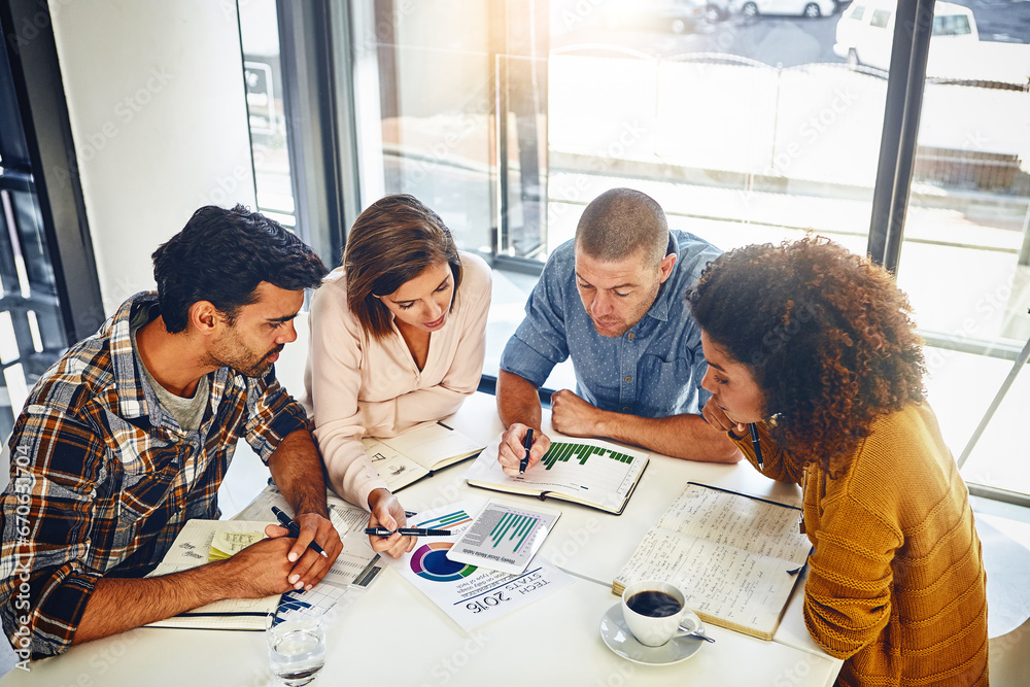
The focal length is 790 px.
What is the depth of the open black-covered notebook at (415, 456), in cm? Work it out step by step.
Endpoints: (386, 488), (483, 445)
Physical span: about 25.0 cm
Span in the image = sqrt((483 - 386)^2 + (488 - 445)^2) = 106 px
Distance from the camera = focal length * physical span / span in the image = 790 * 25.0 / 106 = 186.3 cm
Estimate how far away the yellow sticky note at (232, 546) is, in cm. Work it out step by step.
Endpoints: (214, 535), (264, 538)
Physical span: about 9.5 cm
Span in the image = sqrt((264 - 214)^2 + (538 - 535)^2) = 50 px
Distance from the camera = focal length * physical span / span in the image = 790 * 9.5 / 50 = 150.1 cm
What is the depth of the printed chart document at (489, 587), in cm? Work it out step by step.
Endpoints: (411, 516), (531, 602)
Physical span: about 26.6 cm
Span in the image = sqrt((531 - 411)^2 + (602 - 516)^2) = 148 px
Distance from the camera = focal length * physical span / span in the image = 790 * 26.6 / 148 = 142.0 cm
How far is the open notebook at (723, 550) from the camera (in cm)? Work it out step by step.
Endpoints: (647, 531), (800, 578)
Physical span: about 29.4 cm
Span in the image = sqrt((800 - 647)^2 + (578 - 531)^2) = 160 px
Distance from the camera = focal length * physical span / span in the image = 790 * 29.4 / 160 = 145.2 cm
